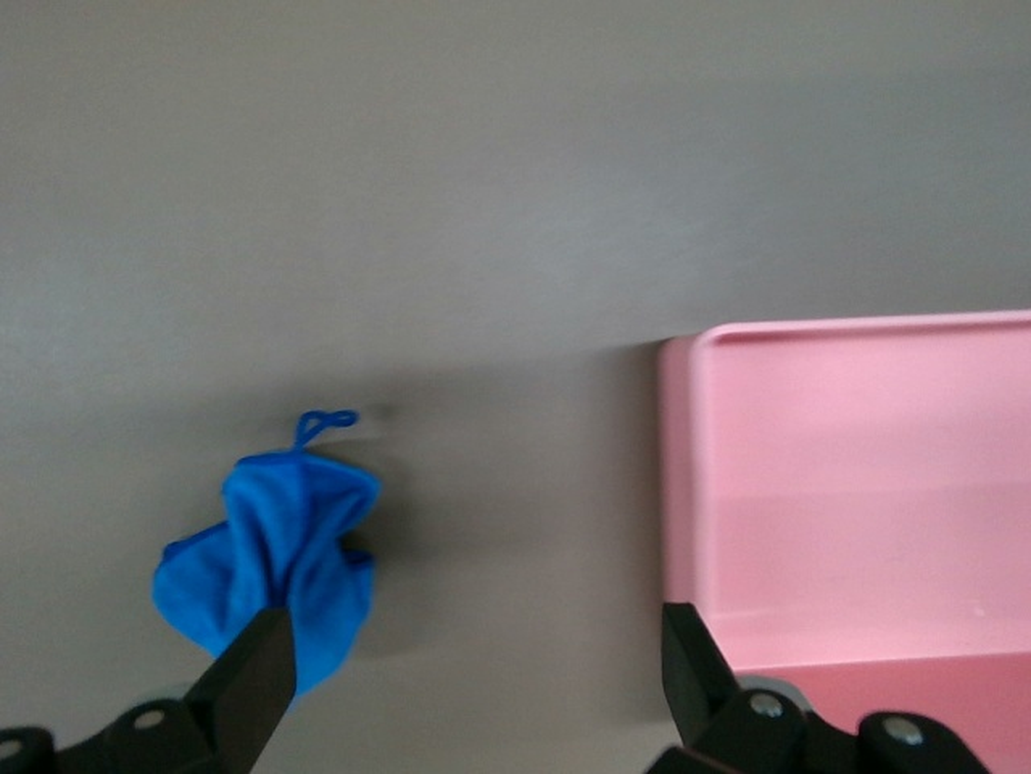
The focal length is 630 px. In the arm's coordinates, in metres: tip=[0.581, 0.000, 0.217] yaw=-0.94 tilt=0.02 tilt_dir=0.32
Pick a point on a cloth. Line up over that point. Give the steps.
Cloth: pixel (287, 545)
Where the gripper would land: (496, 452)
Gap right in the picture ≈ -0.112 m
Gap up in the picture ≈ -0.040 m
Picture right, in the arm's axes = (cos(yaw), sin(yaw)) = (cos(-0.94), sin(-0.94)) = (0.590, -0.808)
Picture up, in the arm's axes = (-sin(yaw), cos(yaw)) = (0.808, 0.590)
Move = gap right × picture right + gap up × picture up = -0.112 × (0.590, -0.808) + (-0.040) × (0.808, 0.590) = (-0.098, 0.067) m
New position = tip + move = (0.581, 0.000) + (-0.098, 0.067) = (0.483, 0.067) m
Length of the move = √((-0.098)² + 0.067²) = 0.119 m
Already lined up (within 0.02 m)? 0.119 ≥ 0.02, so no
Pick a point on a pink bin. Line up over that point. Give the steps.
Pink bin: pixel (852, 484)
Where the gripper would land: (496, 452)
Gap right in the picture ≈ 0.223 m
Gap up in the picture ≈ -0.024 m
Picture right, in the arm's axes = (cos(yaw), sin(yaw)) = (cos(-0.94), sin(-0.94)) = (0.590, -0.808)
Picture up, in the arm's axes = (-sin(yaw), cos(yaw)) = (0.808, 0.590)
Move = gap right × picture right + gap up × picture up = 0.223 × (0.590, -0.808) + (-0.024) × (0.808, 0.590) = (0.112, -0.194) m
New position = tip + move = (0.581, 0.000) + (0.112, -0.194) = (0.693, -0.194) m
Length of the move = √(0.112² + (-0.194)²) = 0.224 m
Already lined up (within 0.02 m)? 0.224 ≥ 0.02, so no
